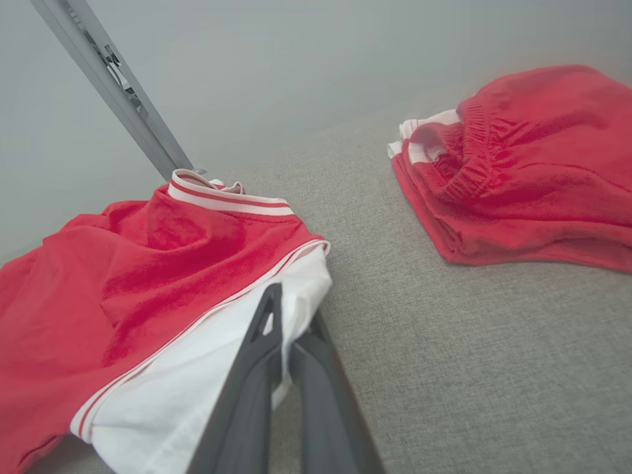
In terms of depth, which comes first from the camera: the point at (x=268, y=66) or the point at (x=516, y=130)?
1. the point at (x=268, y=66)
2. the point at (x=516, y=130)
2
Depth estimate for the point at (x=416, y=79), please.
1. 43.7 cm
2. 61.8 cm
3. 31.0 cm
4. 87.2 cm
2
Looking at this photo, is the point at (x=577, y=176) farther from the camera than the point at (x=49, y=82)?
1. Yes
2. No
2
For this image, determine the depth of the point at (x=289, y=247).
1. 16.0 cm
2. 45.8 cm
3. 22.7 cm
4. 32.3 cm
3
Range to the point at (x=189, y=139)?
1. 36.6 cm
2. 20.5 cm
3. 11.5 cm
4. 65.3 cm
4
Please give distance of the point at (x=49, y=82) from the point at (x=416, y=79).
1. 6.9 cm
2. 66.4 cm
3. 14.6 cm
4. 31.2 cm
2
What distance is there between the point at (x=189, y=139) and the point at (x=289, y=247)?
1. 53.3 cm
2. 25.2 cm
1
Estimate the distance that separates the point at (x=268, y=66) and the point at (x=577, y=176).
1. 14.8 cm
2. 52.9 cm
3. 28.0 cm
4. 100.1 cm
2
